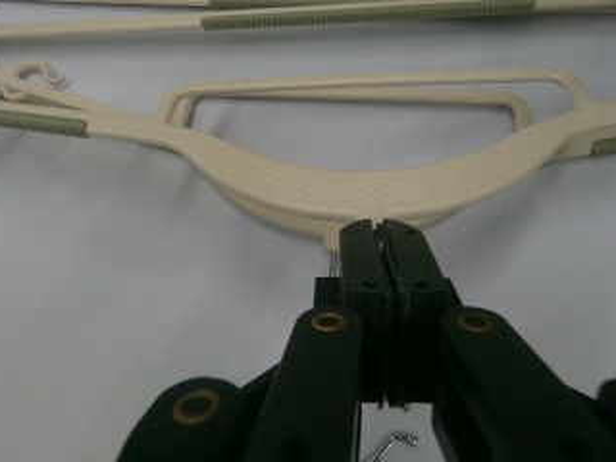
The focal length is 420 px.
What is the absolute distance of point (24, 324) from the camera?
0.172 metres

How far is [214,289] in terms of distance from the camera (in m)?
0.166

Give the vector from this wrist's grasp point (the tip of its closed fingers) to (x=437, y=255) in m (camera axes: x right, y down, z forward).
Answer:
(0.033, 0.002, 0.046)

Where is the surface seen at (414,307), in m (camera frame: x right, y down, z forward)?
(0.019, 0.013, 0.072)

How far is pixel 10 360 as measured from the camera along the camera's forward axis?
167 mm

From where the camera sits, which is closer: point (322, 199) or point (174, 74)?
point (322, 199)

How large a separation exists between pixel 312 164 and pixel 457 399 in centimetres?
12.7

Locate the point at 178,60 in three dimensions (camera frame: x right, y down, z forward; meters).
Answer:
(-0.062, -0.082, 0.205)

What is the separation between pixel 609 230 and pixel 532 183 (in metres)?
0.033

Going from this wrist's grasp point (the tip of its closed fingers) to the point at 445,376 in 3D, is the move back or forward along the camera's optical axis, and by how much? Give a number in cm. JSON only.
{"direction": "back", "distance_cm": 4.4}

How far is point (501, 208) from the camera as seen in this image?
160mm

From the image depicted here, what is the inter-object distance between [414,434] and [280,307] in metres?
0.065

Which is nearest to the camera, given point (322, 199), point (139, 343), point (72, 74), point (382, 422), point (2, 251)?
point (322, 199)

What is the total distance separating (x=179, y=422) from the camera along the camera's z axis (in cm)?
5.5

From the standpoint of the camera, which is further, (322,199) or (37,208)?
(37,208)

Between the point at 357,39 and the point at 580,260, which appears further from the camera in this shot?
the point at 357,39

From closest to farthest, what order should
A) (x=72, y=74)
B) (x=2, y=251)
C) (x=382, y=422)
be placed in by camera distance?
(x=382, y=422) → (x=2, y=251) → (x=72, y=74)

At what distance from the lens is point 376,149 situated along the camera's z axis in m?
0.176

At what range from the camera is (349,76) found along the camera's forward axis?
0.187 metres

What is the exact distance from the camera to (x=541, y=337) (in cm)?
14.4

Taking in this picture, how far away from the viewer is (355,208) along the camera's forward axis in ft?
0.343

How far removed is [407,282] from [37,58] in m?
0.229

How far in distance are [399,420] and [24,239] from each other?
16.9 centimetres

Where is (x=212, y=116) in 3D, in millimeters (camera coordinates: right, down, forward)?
(-43, -52, 192)

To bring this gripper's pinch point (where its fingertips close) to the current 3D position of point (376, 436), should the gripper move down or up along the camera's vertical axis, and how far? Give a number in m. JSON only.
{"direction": "down", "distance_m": 0.063}

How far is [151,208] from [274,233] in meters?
0.055

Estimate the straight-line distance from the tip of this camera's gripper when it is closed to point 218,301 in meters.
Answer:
0.075
